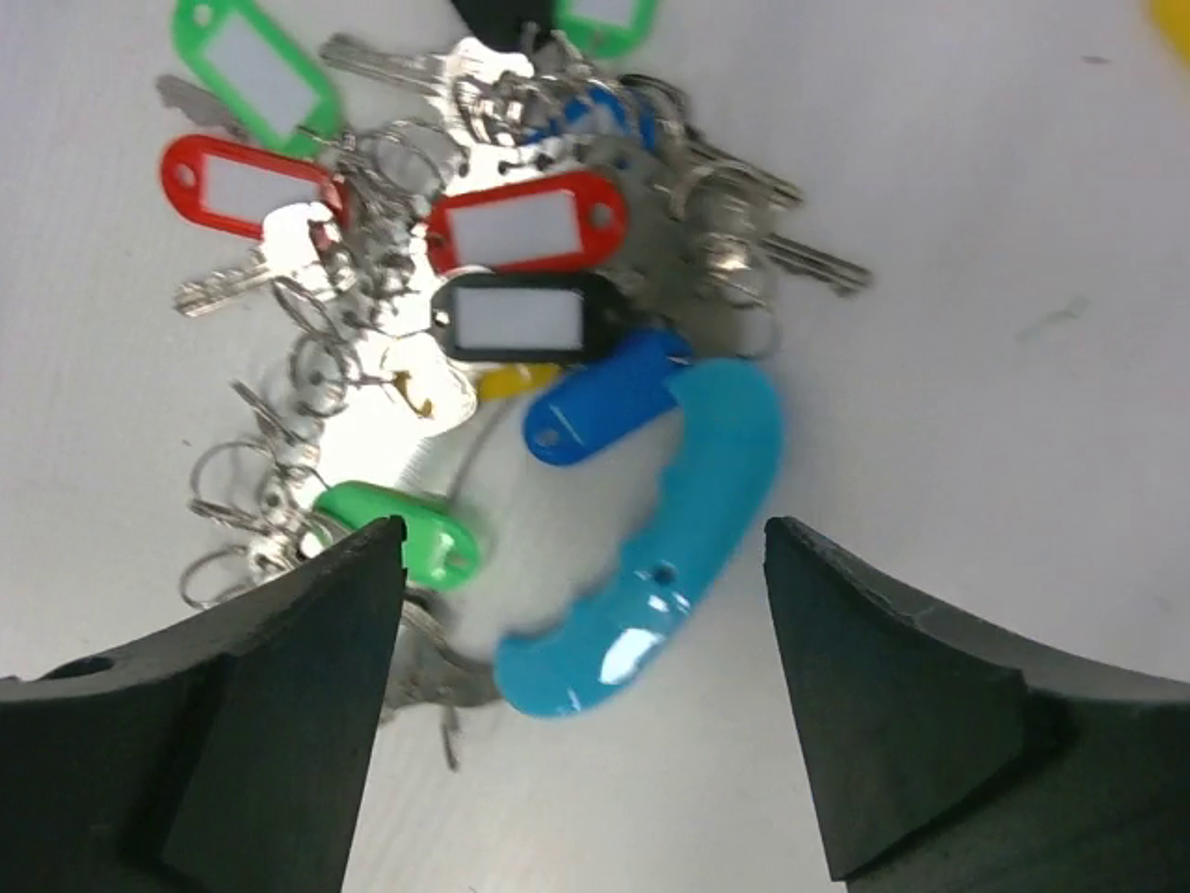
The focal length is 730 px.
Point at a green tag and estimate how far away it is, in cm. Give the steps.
Location: (237, 51)
Edges: (223, 101), (288, 39)
Size in the image = √((288 − 223)² + (101 − 39)²) = 90 px
Physical size ≈ 2.2 cm
Distance from the camera = focal length × physical size ÷ size in the image = 730 × 2.2 ÷ 90 = 17.8 cm
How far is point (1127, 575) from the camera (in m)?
0.188
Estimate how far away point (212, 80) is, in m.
0.179
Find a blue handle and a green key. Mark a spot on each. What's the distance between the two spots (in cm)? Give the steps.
Blue handle: at (564, 670), depth ≈ 19.9 cm
Green key: at (605, 28), depth ≈ 16.8 cm
Gap across the image ≈ 15.9 cm
Depth gap = 19.9 − 16.8 = 3.1 cm
Distance = √(gap across the image² + depth gap²) = √(15.9² + 3.1²) = 16.2 cm
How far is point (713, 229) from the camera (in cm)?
17.5
